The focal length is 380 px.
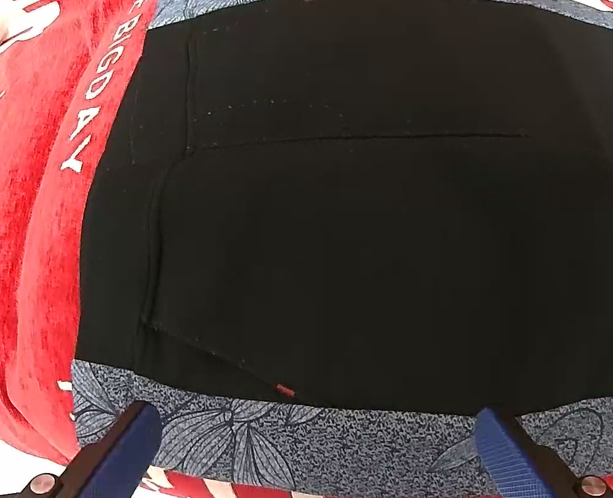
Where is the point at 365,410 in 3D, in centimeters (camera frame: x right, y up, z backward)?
(2.9, -7.7, -16.7)

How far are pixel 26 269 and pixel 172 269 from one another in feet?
0.581

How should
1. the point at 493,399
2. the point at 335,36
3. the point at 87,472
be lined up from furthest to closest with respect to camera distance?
the point at 335,36 > the point at 493,399 > the point at 87,472

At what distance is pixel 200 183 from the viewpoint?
0.201 metres

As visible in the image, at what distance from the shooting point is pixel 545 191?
0.173 meters

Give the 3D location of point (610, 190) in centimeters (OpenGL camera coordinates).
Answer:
(18.0, 4.2, -16.9)

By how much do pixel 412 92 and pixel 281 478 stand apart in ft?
0.741

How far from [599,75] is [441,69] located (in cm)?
13.4

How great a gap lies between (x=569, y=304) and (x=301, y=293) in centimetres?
13.9

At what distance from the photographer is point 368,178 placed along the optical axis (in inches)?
7.34

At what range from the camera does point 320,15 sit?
22.8cm

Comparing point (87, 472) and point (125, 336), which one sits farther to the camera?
point (125, 336)

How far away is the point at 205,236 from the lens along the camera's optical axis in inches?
7.54

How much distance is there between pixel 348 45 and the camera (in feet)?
0.708

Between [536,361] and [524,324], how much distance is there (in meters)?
0.020

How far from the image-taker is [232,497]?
20.8 centimetres

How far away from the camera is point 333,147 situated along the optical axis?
194mm

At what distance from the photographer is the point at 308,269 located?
180 mm

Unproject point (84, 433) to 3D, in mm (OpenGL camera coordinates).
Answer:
(-137, -107, -178)

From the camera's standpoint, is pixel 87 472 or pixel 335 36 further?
pixel 335 36

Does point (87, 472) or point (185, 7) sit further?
point (185, 7)

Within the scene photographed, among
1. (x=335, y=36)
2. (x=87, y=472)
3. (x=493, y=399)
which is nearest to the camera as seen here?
(x=87, y=472)

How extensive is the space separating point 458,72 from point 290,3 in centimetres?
13.2
